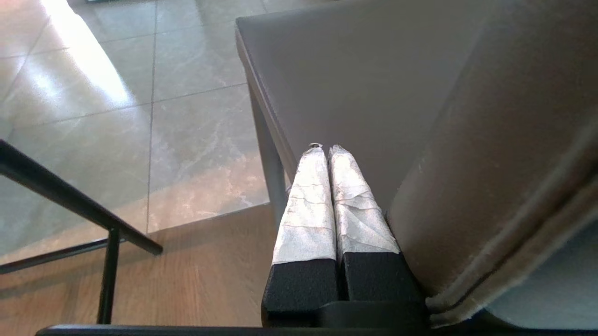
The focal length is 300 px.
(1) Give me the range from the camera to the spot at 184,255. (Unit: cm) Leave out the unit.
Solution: 78.1
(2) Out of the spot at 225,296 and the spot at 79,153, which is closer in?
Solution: spot at 225,296
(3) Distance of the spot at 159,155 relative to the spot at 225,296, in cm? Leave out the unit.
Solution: 53.5
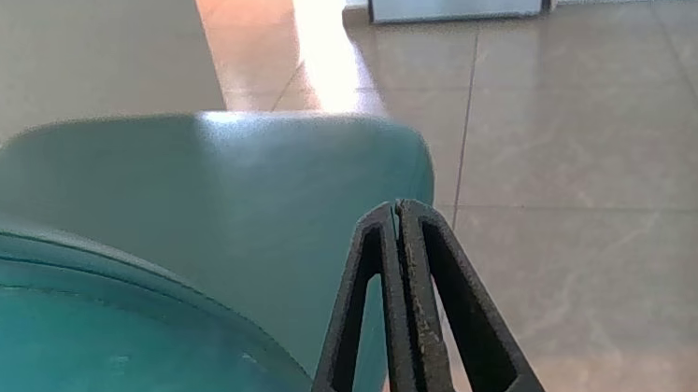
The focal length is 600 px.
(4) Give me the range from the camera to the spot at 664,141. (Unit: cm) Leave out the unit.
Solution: 144.6
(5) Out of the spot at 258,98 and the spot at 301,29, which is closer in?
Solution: spot at 258,98
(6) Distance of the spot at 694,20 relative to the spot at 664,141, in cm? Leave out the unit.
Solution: 68.4
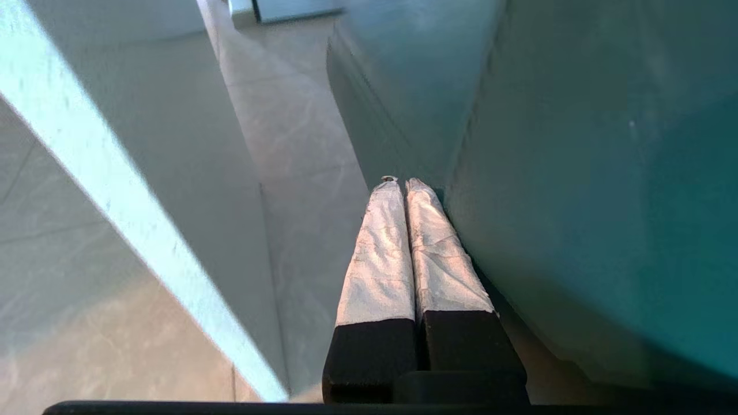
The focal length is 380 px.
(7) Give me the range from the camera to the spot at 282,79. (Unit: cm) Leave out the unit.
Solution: 141.0
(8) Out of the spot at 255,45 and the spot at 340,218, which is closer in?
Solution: spot at 340,218
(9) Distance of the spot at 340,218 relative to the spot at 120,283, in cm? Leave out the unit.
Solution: 52.9
